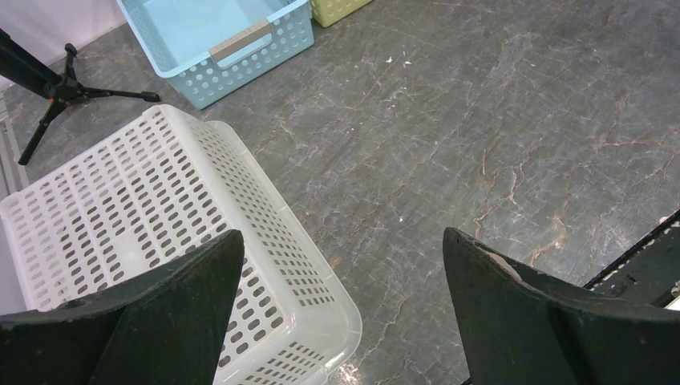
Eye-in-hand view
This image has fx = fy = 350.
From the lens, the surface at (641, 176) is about 37.0 centimeters away.
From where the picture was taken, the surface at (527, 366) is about 8.0 centimeters away.
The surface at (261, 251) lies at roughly 28.8 centimeters from the camera.
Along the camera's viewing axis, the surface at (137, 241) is 30.1 centimeters out.
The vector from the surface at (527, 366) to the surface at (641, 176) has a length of 40.5 centimeters.
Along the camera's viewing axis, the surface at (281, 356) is 27.1 centimeters out.
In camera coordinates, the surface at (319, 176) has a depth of 41.7 centimeters.
